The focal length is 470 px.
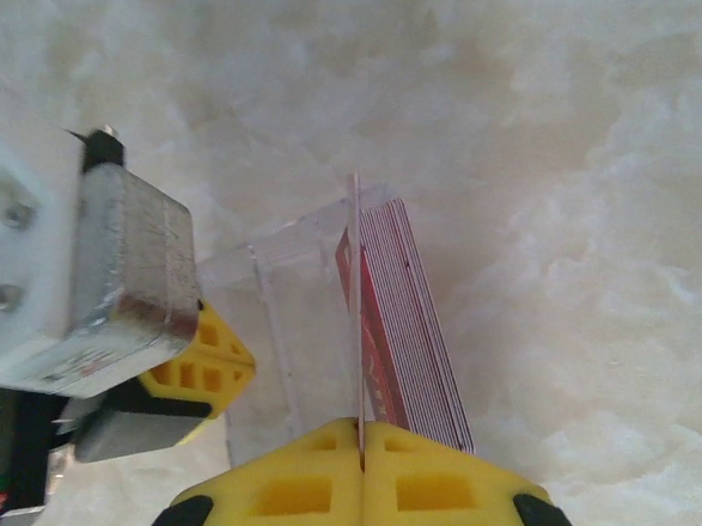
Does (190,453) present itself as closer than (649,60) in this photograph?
No

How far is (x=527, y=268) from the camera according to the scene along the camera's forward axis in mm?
218

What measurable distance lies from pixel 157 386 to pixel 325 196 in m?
0.14

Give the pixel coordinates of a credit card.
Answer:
(356,299)

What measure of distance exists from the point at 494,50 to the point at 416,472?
0.23 m

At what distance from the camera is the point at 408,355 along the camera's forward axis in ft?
0.49

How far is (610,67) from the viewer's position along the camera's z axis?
22.1 centimetres

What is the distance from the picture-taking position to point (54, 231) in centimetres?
9.3

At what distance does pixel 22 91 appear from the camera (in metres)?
0.34

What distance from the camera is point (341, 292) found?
0.24 meters

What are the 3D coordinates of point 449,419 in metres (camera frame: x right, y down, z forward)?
(0.030, 0.048, 0.144)

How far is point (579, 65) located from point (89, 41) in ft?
1.02

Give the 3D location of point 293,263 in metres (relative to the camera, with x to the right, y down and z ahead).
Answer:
(-0.031, 0.000, 0.253)

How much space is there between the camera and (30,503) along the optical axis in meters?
0.12

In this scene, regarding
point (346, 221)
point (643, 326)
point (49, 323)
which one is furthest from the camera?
point (346, 221)

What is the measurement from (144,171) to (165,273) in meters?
0.21

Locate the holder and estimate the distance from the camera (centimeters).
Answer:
[279,335], 24.8 centimeters

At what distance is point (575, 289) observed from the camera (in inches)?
8.29

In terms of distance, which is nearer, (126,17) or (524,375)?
(524,375)
